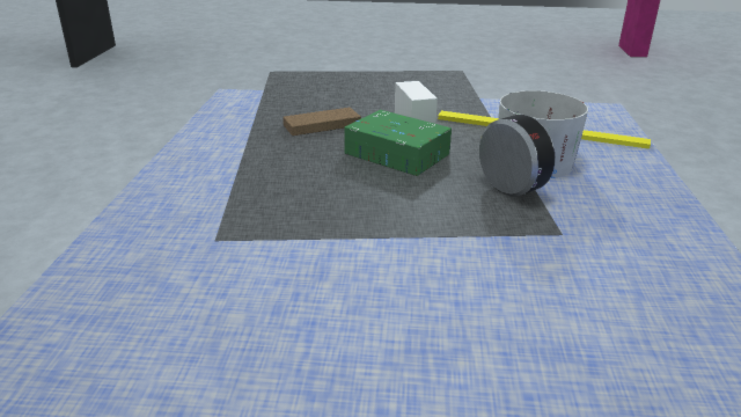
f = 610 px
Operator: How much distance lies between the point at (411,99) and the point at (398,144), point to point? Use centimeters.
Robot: 10.9 centimeters.
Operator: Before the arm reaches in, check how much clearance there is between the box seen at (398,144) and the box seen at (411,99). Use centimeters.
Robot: 1.8 centimeters.
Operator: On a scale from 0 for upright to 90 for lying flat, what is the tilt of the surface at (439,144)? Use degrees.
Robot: 1°.
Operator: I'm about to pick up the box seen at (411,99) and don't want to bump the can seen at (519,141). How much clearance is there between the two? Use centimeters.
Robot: 12.9 centimeters.
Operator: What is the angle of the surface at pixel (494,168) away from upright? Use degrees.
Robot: 0°.
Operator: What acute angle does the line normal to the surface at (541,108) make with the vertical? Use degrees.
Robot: 87°.
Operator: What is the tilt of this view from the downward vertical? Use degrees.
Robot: 61°.
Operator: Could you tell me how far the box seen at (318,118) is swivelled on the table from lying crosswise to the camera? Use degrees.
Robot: 24°.
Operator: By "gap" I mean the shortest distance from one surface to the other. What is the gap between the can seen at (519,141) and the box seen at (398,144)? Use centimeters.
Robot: 5.8 centimeters.
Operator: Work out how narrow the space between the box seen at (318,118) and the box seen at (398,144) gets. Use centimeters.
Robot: 4.2 centimeters.
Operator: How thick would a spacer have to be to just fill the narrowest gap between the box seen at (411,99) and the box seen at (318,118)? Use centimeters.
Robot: 5.4 centimeters.
